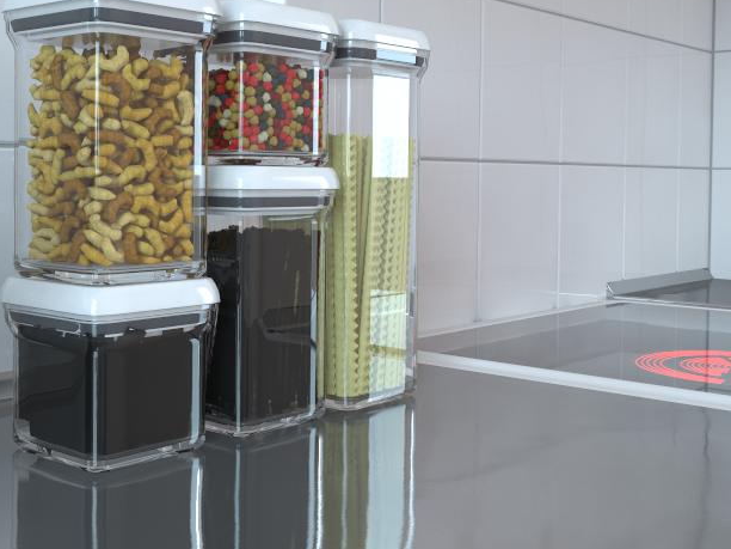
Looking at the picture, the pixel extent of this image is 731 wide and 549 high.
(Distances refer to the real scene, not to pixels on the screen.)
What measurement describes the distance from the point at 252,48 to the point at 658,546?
343mm

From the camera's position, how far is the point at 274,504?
1.68 feet

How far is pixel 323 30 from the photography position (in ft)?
2.15

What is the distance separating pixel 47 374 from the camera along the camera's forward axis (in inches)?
22.4

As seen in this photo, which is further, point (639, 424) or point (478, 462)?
point (639, 424)

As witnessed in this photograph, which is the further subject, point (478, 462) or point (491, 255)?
point (491, 255)

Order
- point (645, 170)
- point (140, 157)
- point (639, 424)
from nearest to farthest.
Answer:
point (140, 157) → point (639, 424) → point (645, 170)

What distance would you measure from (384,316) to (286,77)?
186mm

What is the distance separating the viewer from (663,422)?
707 mm

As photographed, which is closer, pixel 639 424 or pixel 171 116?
pixel 171 116

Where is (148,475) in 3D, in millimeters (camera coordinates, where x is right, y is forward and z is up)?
(-113, 553, -104)

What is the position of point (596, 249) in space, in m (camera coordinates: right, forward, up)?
(0.31, 1.45, 0.03)

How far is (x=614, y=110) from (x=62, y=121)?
1054mm

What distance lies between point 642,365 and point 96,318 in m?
0.54

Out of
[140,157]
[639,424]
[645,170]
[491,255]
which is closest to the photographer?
[140,157]

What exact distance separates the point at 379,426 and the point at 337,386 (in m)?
0.05

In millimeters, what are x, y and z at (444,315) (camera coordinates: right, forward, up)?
(86, 1170, -44)

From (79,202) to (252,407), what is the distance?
0.56ft

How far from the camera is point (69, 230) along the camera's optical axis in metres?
0.55

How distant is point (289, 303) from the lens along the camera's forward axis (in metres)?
0.66

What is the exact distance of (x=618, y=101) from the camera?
1.47 m

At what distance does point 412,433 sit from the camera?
66cm

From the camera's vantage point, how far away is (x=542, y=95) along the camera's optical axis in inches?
51.6
